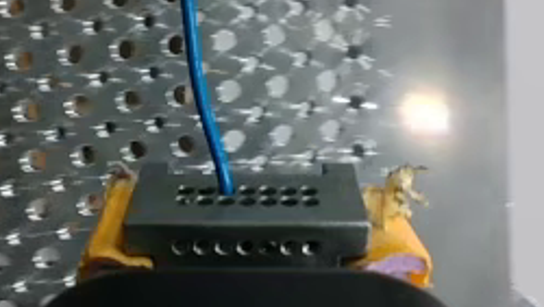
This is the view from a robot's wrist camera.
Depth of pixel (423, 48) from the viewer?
280 millimetres
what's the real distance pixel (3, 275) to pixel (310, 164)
135 millimetres
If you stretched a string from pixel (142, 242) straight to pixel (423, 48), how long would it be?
197 millimetres
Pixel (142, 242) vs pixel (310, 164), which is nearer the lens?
Pixel (142, 242)
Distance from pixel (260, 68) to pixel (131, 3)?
57 millimetres
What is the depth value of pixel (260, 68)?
267 millimetres
